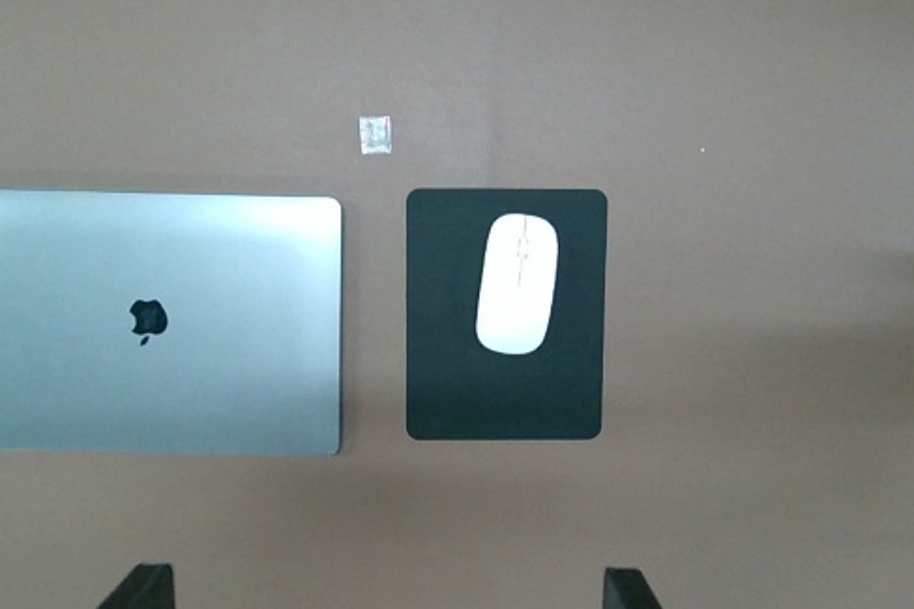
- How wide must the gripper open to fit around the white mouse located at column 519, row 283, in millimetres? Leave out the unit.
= 58
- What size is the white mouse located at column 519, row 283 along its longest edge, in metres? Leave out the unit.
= 0.113
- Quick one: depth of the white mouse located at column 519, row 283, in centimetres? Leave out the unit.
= 59.3
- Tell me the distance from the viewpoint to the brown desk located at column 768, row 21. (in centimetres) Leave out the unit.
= 57.6
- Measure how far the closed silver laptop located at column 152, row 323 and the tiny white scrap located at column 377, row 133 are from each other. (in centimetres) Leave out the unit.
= 23.6
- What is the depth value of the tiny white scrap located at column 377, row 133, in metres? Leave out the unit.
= 0.579
